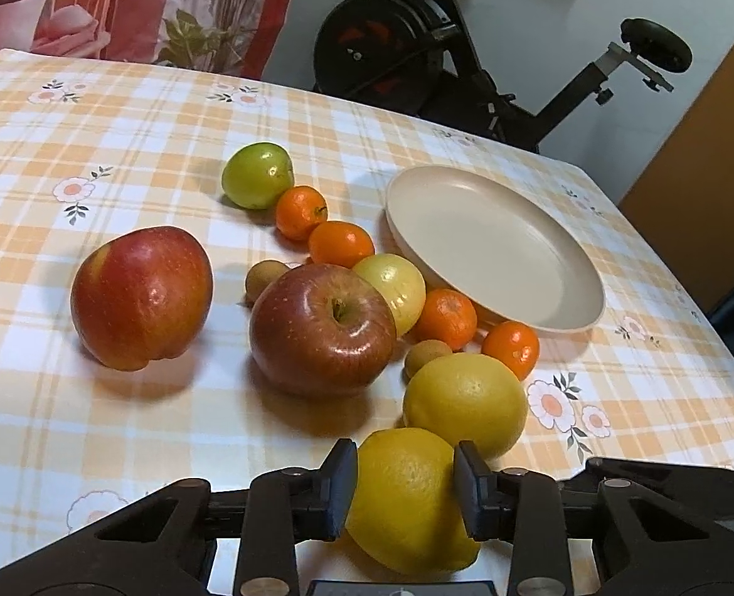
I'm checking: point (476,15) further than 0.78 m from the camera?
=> Yes.
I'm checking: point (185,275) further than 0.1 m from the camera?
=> Yes.
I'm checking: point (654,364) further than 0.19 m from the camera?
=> Yes.
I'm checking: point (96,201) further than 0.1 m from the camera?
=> Yes.
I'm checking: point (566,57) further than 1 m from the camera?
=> Yes.
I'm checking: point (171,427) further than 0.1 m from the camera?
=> Yes.
